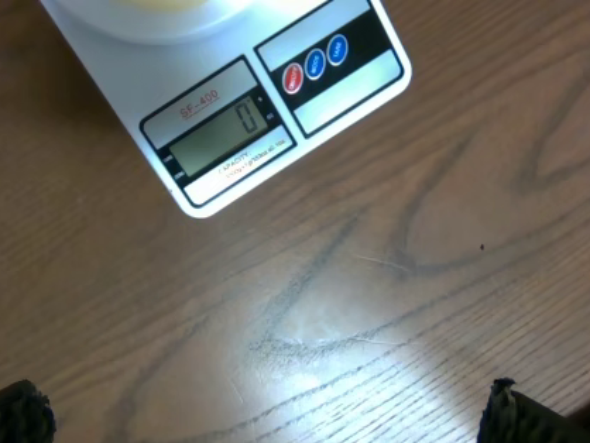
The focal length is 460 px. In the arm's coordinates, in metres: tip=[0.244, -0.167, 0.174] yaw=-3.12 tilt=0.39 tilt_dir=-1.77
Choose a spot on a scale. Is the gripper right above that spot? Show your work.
Scale: pixel (236, 79)
Where the gripper would land: (242, 287)
Error right in the picture ≈ -0.004 m
Error up in the picture ≈ 0.115 m
Picture right, in the arm's axes = (cos(yaw), sin(yaw)) = (cos(-3.12), sin(-3.12)) = (-1.000, -0.022)
Picture up, in the arm's axes = (-sin(yaw), cos(yaw)) = (0.022, -1.000)
Move = error right × picture right + error up × picture up = -0.004 × (-1.000, -0.022) + 0.115 × (0.022, -1.000) = (0.007, -0.115) m
New position = tip + move = (0.244, -0.167) + (0.007, -0.115) = (0.251, -0.282) m
Length of the move = √(0.007² + (-0.115)²) = 0.115 m
Lined up (within 0.02 m)? 0.115 ≥ 0.02, so no
